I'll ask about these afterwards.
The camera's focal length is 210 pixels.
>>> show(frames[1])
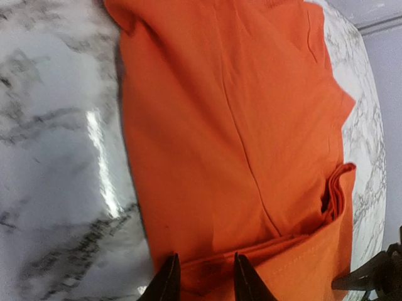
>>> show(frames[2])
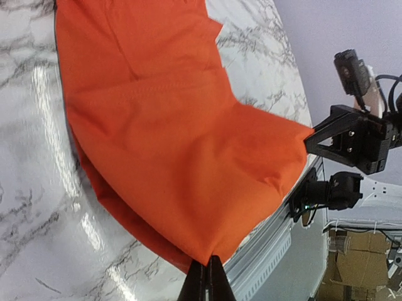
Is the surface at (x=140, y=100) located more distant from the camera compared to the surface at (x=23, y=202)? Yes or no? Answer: yes
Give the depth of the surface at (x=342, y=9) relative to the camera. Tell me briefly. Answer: Maybe 43.1 cm.
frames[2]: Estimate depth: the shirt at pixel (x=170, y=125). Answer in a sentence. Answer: It's roughly 21.3 cm from the lens.
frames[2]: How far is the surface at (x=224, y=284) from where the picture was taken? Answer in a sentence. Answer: The surface at (x=224, y=284) sits about 6.6 cm away.
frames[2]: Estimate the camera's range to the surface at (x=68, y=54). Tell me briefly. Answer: Roughly 15.4 cm.
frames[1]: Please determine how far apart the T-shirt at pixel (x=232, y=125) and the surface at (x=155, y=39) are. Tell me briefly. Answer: approx 6.0 cm
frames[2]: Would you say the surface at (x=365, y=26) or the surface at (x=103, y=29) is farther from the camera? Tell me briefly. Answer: the surface at (x=365, y=26)
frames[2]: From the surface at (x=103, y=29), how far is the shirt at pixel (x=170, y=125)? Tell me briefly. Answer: Best guess: 12.5 cm.
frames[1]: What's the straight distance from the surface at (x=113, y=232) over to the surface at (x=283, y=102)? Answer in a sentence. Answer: It comes to 13.2 cm.
